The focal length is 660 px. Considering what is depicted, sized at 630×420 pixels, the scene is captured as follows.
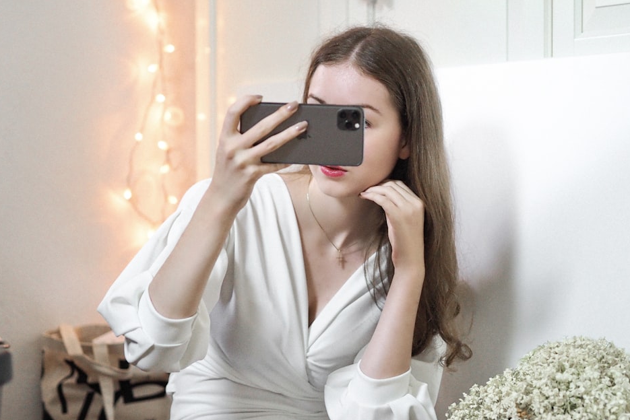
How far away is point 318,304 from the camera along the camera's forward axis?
1053 mm

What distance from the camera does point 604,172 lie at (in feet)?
3.12

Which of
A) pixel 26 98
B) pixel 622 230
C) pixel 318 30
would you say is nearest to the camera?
pixel 622 230

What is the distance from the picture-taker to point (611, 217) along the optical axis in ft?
3.10

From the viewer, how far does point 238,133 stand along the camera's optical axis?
80cm

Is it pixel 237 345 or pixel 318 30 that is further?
pixel 318 30

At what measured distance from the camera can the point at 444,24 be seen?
5.84 feet

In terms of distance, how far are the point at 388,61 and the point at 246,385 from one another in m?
0.53

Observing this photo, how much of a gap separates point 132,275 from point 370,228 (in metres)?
0.39

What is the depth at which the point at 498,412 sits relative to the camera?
30.3 inches

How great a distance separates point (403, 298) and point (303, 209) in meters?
0.24

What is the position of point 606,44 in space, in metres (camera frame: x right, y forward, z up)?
(0.71, 1.62, 0.40)

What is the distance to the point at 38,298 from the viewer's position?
5.12ft

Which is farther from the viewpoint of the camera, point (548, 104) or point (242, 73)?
point (242, 73)

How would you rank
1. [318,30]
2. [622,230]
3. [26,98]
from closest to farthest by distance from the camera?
[622,230] < [26,98] < [318,30]

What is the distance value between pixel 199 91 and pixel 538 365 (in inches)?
60.6

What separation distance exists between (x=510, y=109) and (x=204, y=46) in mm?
1263

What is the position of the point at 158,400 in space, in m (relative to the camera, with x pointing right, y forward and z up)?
(-0.38, 1.62, -0.46)

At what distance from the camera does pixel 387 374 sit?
3.06ft

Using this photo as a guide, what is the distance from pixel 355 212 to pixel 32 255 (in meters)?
0.86

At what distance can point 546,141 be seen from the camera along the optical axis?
1012 millimetres

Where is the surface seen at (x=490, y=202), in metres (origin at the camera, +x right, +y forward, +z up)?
(0.28, 1.07, 0.01)

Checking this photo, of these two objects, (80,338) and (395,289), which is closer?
(395,289)
